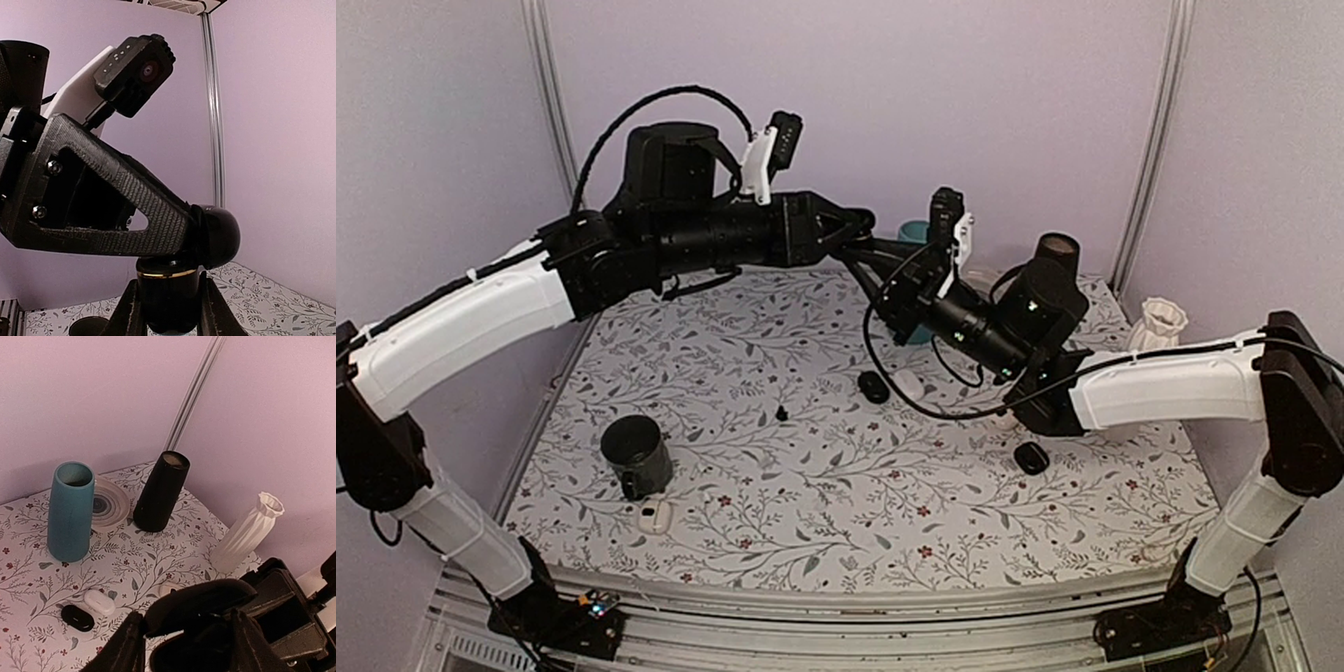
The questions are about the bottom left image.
- finger-to-case at <203, 598> gap: 1.5 cm
